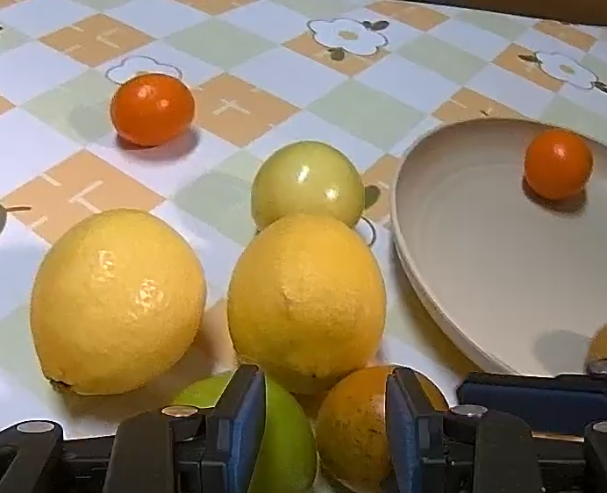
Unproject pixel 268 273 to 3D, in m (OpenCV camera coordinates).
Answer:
(-0.011, 0.008, 0.205)

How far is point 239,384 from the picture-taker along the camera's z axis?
138 mm

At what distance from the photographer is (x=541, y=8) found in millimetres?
680

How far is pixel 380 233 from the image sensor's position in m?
0.300

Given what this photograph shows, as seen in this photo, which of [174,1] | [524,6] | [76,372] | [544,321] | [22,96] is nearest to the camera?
[76,372]

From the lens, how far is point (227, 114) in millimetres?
347

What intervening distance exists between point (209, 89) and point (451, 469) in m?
0.297

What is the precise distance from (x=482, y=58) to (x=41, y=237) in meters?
0.338

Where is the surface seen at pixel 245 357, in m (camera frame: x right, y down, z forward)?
(-0.019, 0.036, 0.211)

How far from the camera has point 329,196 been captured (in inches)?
10.15

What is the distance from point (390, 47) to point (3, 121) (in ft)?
0.861

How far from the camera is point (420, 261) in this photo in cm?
28.1

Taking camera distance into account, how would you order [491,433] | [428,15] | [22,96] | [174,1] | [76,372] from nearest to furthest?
1. [491,433]
2. [76,372]
3. [22,96]
4. [174,1]
5. [428,15]

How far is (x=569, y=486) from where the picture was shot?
0.093 m

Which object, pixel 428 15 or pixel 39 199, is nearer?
pixel 39 199

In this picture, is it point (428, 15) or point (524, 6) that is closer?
point (428, 15)

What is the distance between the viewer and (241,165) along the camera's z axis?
0.318 metres

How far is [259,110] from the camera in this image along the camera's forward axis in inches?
13.93

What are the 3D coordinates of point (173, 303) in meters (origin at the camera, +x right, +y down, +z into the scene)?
(-0.041, 0.018, 0.202)

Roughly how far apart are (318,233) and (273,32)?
0.253m

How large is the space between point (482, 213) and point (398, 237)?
7.8 cm
